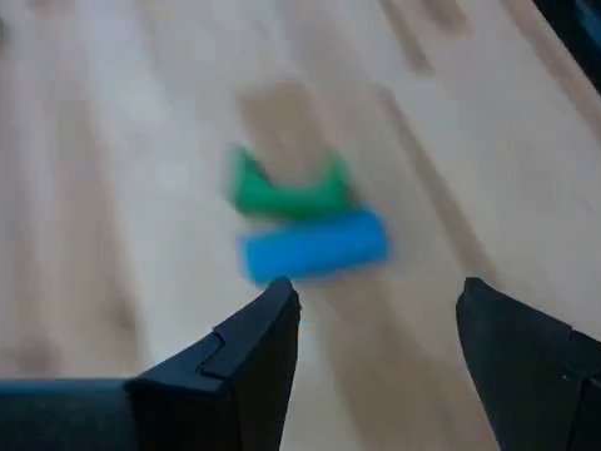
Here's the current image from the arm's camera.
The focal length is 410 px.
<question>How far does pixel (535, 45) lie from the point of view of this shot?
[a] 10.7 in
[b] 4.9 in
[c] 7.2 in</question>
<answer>[a]</answer>
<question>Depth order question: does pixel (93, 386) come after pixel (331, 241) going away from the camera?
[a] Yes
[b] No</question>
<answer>[b]</answer>
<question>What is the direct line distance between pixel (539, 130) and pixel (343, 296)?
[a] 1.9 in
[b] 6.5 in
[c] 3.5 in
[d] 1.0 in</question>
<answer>[b]</answer>
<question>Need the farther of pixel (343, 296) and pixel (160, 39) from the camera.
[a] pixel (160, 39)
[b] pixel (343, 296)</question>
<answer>[a]</answer>
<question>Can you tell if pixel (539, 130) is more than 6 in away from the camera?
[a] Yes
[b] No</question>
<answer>[a]</answer>
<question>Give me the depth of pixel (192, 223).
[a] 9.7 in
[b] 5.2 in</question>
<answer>[a]</answer>
